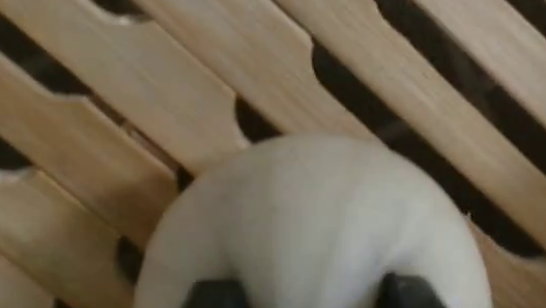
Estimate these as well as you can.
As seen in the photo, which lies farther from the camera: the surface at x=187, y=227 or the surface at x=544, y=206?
the surface at x=544, y=206
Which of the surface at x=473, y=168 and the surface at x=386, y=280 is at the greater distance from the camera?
the surface at x=473, y=168
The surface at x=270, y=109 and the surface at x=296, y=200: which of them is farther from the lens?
the surface at x=270, y=109
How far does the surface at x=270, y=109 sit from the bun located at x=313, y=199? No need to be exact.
roughly 3 cm
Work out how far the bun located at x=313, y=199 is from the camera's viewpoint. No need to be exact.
roughly 11 cm
